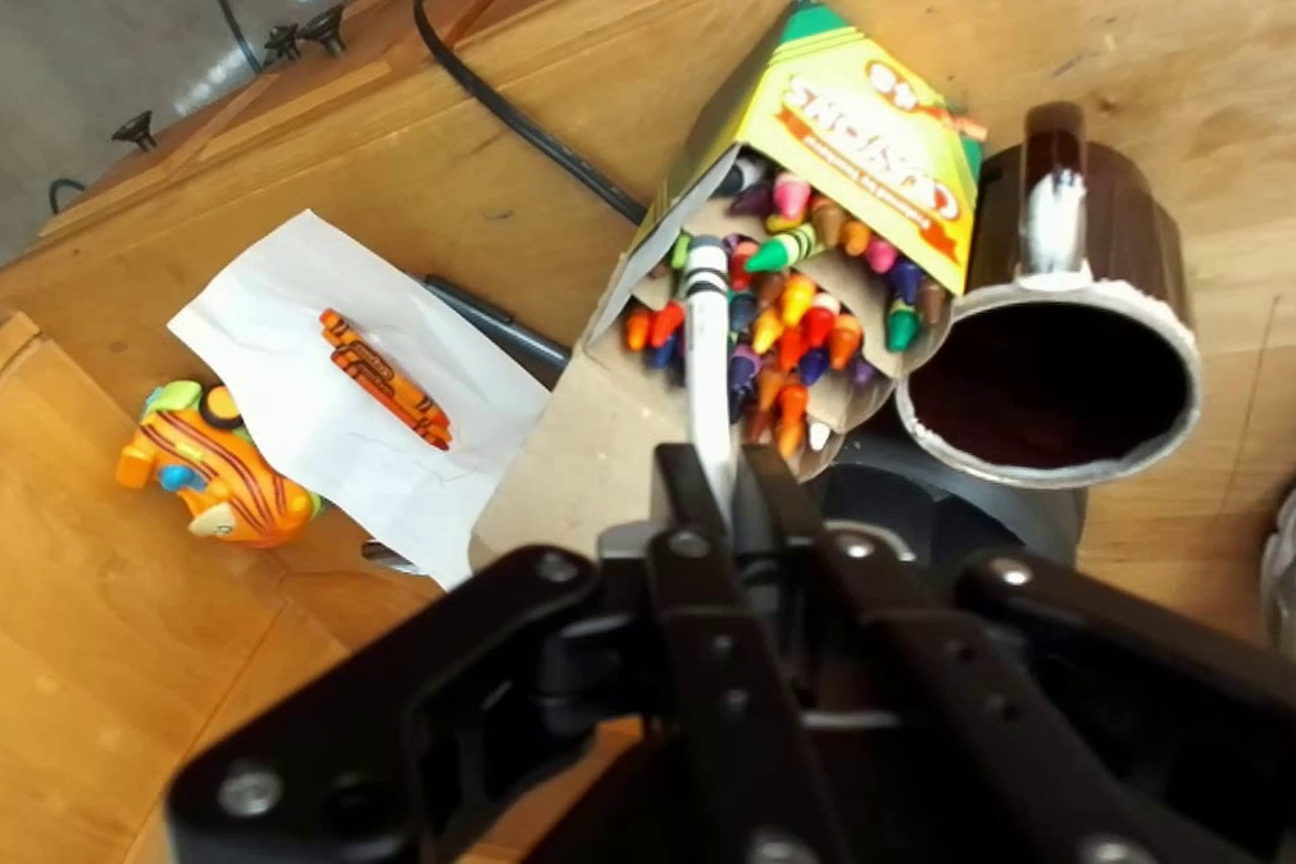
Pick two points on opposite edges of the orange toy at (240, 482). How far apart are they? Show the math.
Physical size ≈ 11.6 cm
Edge pixels: (142, 415), (305, 526)
Size in pixels = √((305 - 142)² + (526 - 415)²) = 197 px
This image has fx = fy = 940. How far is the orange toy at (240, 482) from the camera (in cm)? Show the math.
Depth = focal length · physical size / size in pixels = 940 · 11.6 / 197 = 55.4 cm
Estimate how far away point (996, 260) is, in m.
0.247
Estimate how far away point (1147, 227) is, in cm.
25.1
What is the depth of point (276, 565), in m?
0.720
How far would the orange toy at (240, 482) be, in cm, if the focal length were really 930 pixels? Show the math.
Depth = focal length · physical size / size in pixels = 930 · 11.6 / 197 = 54.8 cm
